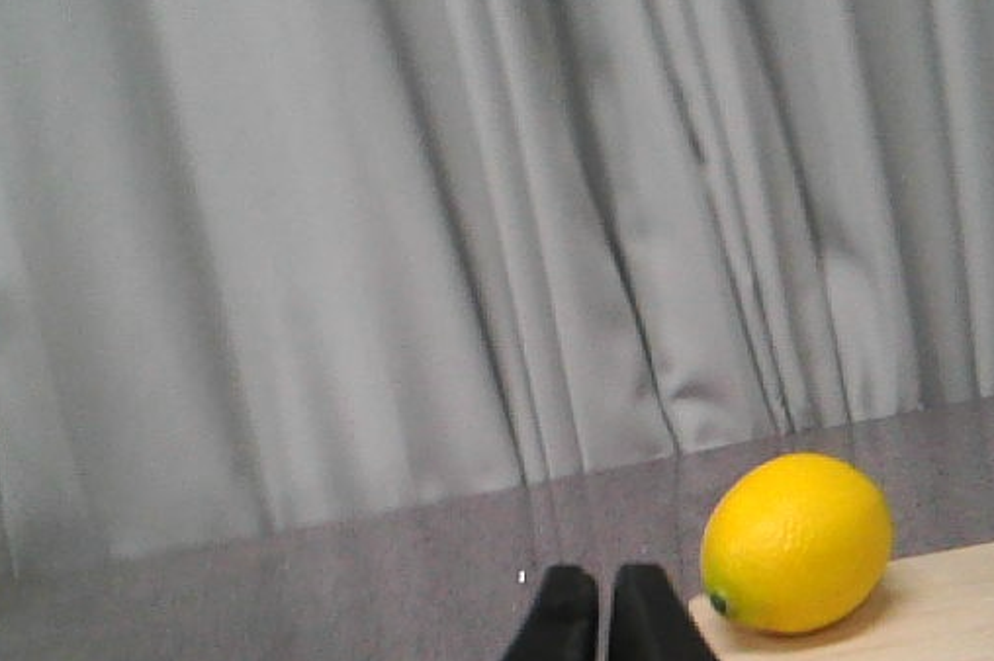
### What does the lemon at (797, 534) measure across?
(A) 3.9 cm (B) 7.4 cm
(B) 7.4 cm

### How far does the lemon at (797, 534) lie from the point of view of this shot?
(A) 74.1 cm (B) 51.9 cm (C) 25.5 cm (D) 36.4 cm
(D) 36.4 cm

